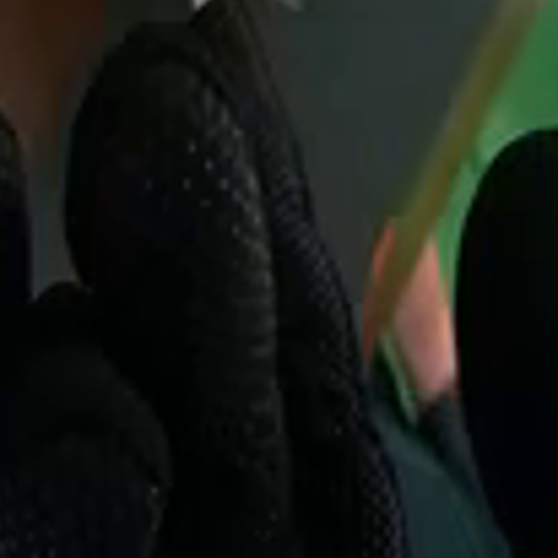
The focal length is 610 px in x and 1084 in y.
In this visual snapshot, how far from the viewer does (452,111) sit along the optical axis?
1.516ft

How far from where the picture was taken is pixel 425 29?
0.34m

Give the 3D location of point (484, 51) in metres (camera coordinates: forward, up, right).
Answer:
(0.477, 0.091, 0.146)

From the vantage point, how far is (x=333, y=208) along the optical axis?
32.3cm

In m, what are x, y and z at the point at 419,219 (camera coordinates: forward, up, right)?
(0.498, 0.025, 0.107)

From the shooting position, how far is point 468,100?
1.627 feet

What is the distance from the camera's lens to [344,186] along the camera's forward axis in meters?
0.32

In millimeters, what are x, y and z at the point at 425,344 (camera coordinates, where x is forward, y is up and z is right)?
(898, -54, 202)

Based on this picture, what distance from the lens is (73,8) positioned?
12.6cm

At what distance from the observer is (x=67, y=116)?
0.442 feet

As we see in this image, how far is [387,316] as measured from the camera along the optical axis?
0.52m

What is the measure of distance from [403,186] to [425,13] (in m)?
0.10

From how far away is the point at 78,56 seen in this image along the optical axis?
0.13 meters
